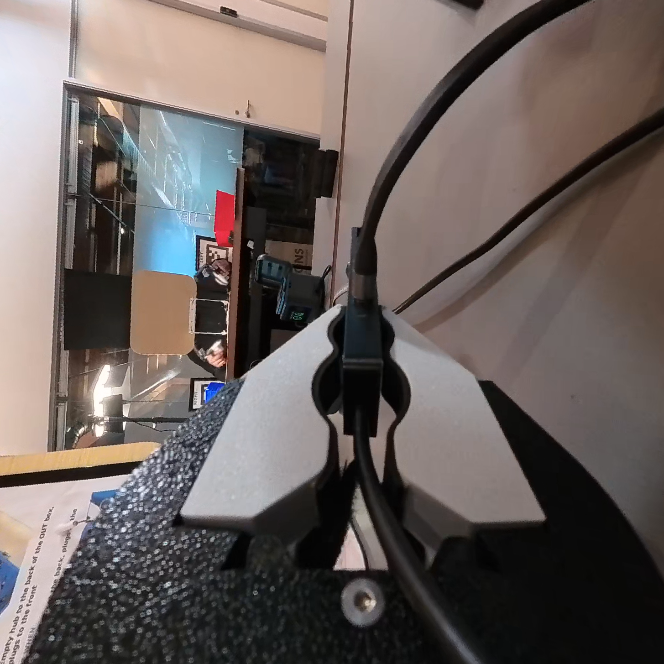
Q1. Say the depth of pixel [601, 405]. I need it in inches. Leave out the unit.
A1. 3.9

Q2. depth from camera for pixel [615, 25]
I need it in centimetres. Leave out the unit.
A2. 10.7

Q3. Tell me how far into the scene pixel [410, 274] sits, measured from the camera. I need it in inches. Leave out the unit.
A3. 9.3

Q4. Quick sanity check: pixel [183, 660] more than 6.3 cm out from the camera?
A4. no

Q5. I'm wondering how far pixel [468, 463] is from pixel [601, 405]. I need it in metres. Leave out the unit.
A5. 0.059

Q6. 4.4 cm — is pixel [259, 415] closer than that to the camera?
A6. no

